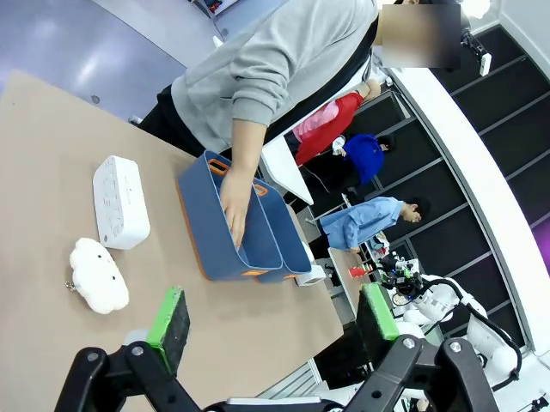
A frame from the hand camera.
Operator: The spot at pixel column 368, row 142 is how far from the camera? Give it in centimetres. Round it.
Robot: 308
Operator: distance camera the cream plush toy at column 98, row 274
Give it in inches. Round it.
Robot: 13
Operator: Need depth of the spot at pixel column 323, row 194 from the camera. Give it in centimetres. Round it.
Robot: 354
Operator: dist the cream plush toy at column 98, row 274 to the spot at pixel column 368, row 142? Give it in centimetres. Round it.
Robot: 310
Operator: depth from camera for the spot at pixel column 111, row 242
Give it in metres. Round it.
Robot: 0.39
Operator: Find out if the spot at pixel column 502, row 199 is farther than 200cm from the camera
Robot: yes
